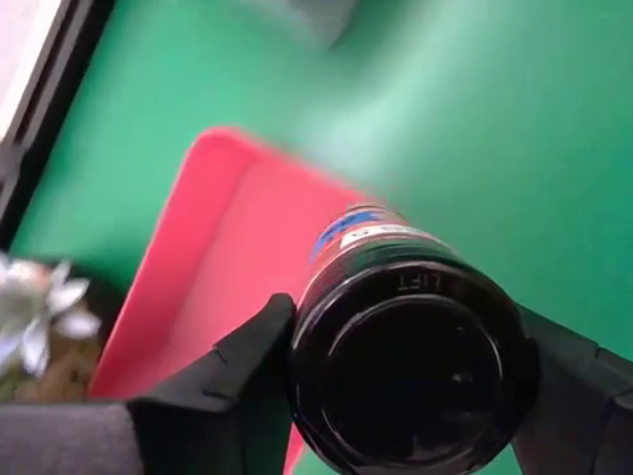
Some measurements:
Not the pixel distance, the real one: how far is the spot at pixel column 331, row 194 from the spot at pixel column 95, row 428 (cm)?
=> 25.1 centimeters
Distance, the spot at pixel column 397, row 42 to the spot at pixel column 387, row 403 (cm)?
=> 24.7 centimeters
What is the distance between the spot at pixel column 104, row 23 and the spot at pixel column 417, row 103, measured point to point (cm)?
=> 21.3 centimeters
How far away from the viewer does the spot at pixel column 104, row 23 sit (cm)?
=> 29.3 centimeters
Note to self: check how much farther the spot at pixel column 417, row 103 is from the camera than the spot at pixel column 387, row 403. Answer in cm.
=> 19.2 centimeters
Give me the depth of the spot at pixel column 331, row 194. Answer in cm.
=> 28.2 centimeters
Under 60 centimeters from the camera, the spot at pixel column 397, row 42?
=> yes
